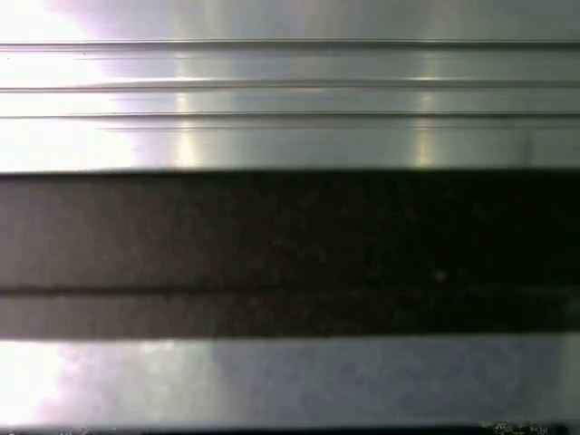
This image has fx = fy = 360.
<question>Estimate the distance between the camera and pixel (x=154, y=87). (in inches)</question>
<answer>8.0</answer>
<question>Does pixel (x=459, y=60) fall at a range of less than 4 in from the camera?</question>
<answer>No</answer>
<question>Depth of pixel (x=379, y=161) from the viewer (inches)?</question>
<answer>8.3</answer>
<question>Pixel (x=549, y=41) — depth (inches)?</question>
<answer>8.0</answer>
<question>distance from camera to pixel (x=46, y=124) (inches)?</question>
<answer>8.2</answer>
<question>Is distance camera to pixel (x=503, y=52) smaller than 19 in?</question>
<answer>Yes</answer>
<question>Let me know whether pixel (x=50, y=149) is farther from the camera than 5 in.</question>
<answer>Yes</answer>
